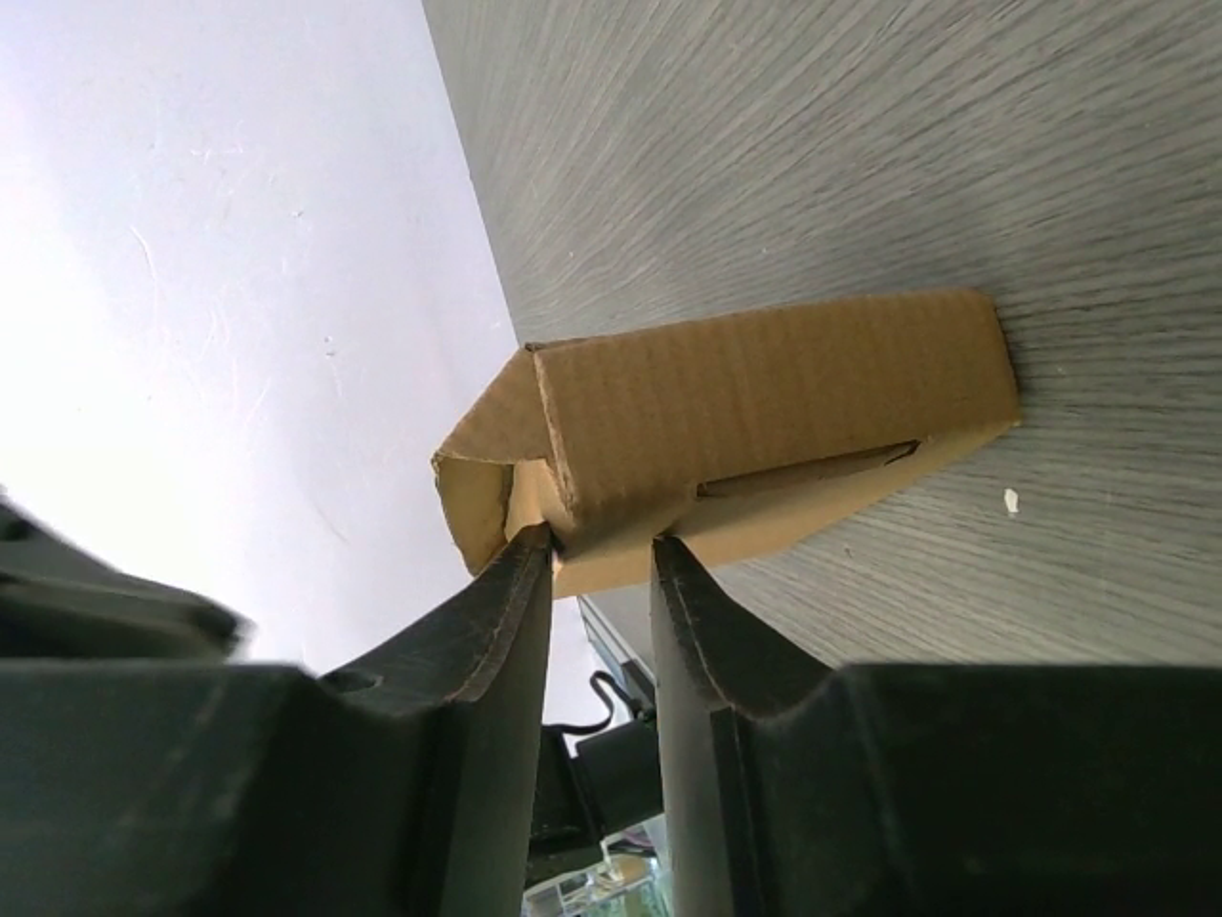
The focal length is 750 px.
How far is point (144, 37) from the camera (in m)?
0.645
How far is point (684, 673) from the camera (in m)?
0.081
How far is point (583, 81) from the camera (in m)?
0.268
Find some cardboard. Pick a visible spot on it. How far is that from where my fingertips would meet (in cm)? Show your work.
Where the fingertips would meet: pixel (599, 548), depth ≈ 14.9 cm
Cardboard: pixel (739, 430), depth ≈ 11.5 cm
Ahead = object depth − fingertip depth = 11.5 − 14.9 = -3.4 cm
Right of the fingertips ≈ 2.2 cm
Down from the fingertips ≈ -2.2 cm
Straight-line distance = √(ahead² + right² + down²) = √((-3.4)² + 2.2² + (-2.2)²) = 4.6 cm
